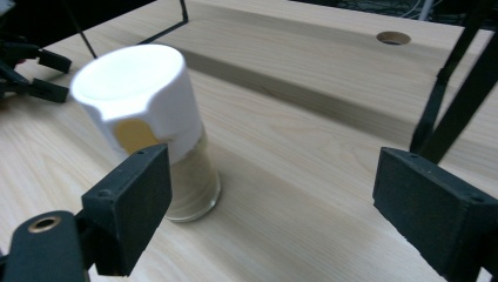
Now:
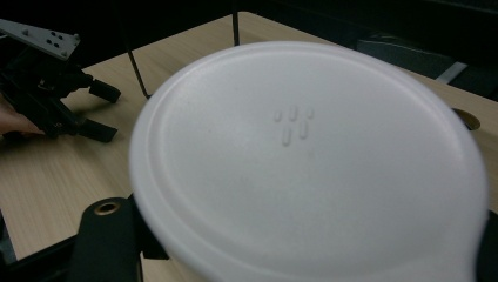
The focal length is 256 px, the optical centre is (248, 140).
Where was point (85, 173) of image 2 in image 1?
[40, 129]
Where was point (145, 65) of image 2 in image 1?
[96, 40]
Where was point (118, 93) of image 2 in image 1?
[68, 62]
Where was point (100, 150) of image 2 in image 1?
[54, 110]
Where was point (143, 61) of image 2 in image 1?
[95, 37]
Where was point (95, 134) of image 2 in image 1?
[46, 93]
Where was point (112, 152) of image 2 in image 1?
[66, 110]
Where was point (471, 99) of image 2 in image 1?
[404, 23]
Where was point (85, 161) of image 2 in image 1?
[39, 120]
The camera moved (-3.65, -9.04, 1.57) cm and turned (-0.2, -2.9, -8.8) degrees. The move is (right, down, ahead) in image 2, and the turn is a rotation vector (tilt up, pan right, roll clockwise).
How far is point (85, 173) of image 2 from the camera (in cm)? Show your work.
In image 1: (40, 129)
Lens distortion: small
Without the rotation = (40, 129) rotated by (0.2, 2.9, 8.8) degrees = (65, 99)
Shift in y = 99 - 173 = -74 px
Pixels from centre = 99 - 140 = -41 px
Depth = (focal length * move down - pixels from centre * move ahead) / shift = (256 * (-9.04) - (-41) * 1.57) / (-74) = (-2314.24 - (-64.37)) / (-74) = -2249.87 / (-74) = 30.4 cm
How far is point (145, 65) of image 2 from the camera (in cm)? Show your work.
In image 1: (96, 40)
Lens distortion: small
Without the rotation = (96, 40) rotated by (0.2, 2.9, 8.8) degrees = (129, 21)
Shift in y = 21 - 65 = -44 px
Pixels from centre = 21 - 140 = -119 px
Depth = (focal length * move down - pixels from centre * move ahead) / shift = (256 * (-9.04) - (-119) * 1.57) / (-44) = (-2314.24 - (-186.83)) / (-44) = -2127.41 / (-44) = 48.4 cm
